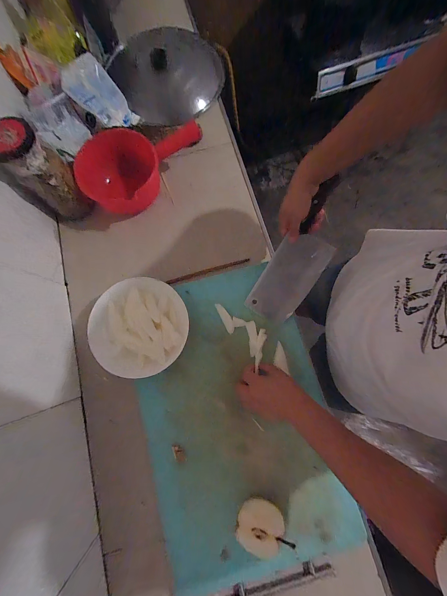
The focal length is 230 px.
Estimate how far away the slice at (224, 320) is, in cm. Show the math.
Edge pixels: (218, 303), (233, 333)
True size ≈ 7.0 cm
Size in pixels = √((233 - 218)² + (333 - 303)²) = 34 px
Depth = focal length × true size / size in pixels = 230 × 7.0 / 34 = 47.4 cm
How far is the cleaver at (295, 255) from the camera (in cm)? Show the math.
Edge pixels: (339, 176), (249, 309)
True size ≈ 31.4 cm
Size in pixels = √((339 - 249)² + (309 - 176)²) = 161 px
Depth = focal length × true size / size in pixels = 230 × 31.4 / 161 = 44.9 cm
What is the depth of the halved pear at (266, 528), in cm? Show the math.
Edge pixels: (247, 499), (272, 557)
True size ≈ 10.9 cm
Size in pixels = √((272 - 247)² + (557 - 499)²) = 63 px
Depth = focal length × true size / size in pixels = 230 × 10.9 / 63 = 39.8 cm
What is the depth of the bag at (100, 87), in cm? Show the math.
Edge pixels: (77, 58), (128, 127)
True size ≈ 20.4 cm
Size in pixels = √((128 - 77)² + (127 - 58)²) = 86 px
Depth = focal length × true size / size in pixels = 230 × 20.4 / 86 = 54.6 cm
